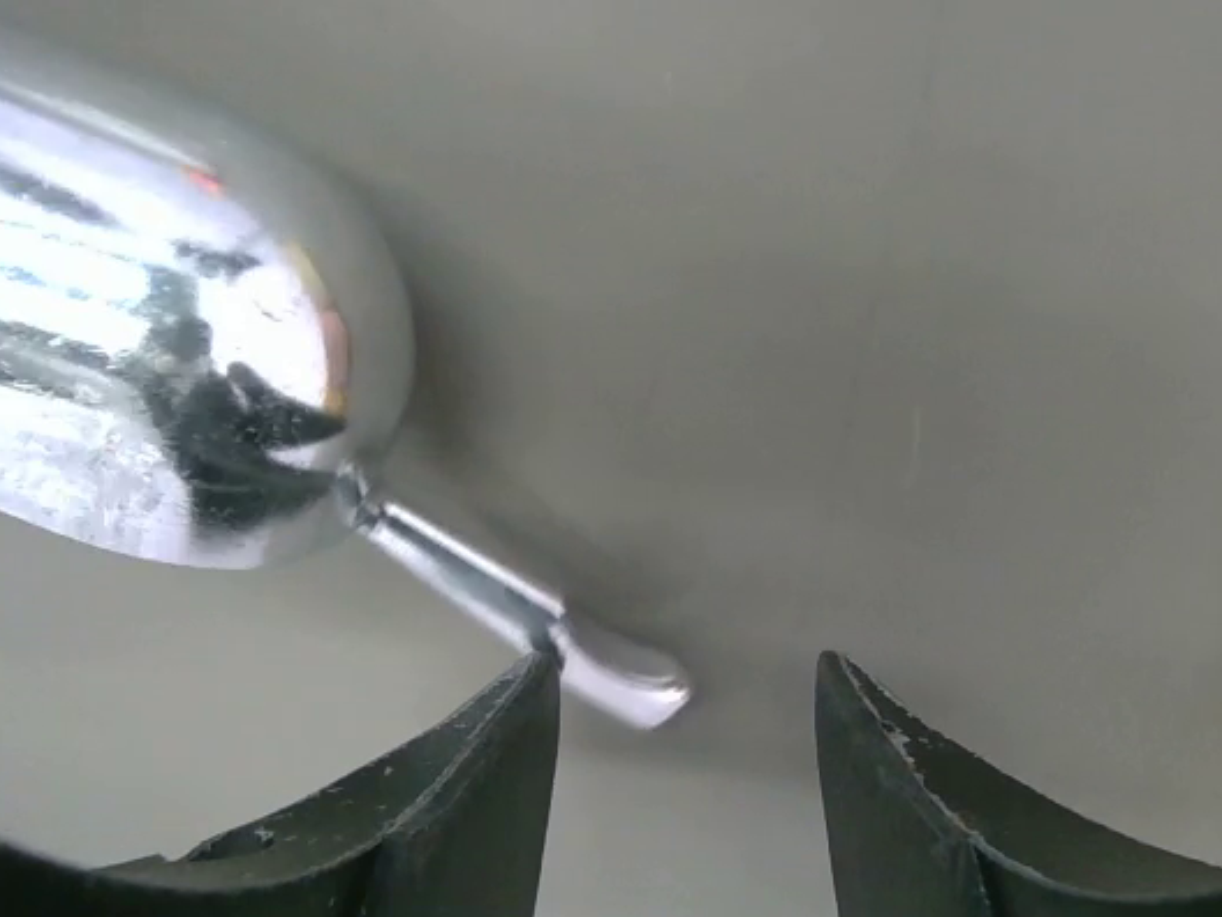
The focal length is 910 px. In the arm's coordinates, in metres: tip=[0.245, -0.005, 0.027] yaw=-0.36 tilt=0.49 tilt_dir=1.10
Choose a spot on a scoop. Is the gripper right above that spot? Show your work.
Scoop: pixel (190, 367)
Spot straight below the gripper: (680, 632)
Offset right in the image ≈ -0.064 m
Offset up in the image ≈ 0.054 m
Image right, in the arm's axes = (cos(yaw), sin(yaw)) = (cos(-0.36), sin(-0.36)) = (0.936, -0.352)
Image up, in the arm's axes = (-sin(yaw), cos(yaw)) = (0.352, 0.936)
Move = offset right · image right + offset up · image up = -0.064 · (0.936, -0.352) + 0.054 · (0.352, 0.936) = (-0.041, 0.073) m
Target = tip + move = (0.245, -0.005) + (-0.041, 0.073) = (0.204, 0.068) m
Distance to move = √((-0.041)² + 0.073²) = 0.084 m
Lined up (within 0.02 m)? 0.084 ≥ 0.02, so no
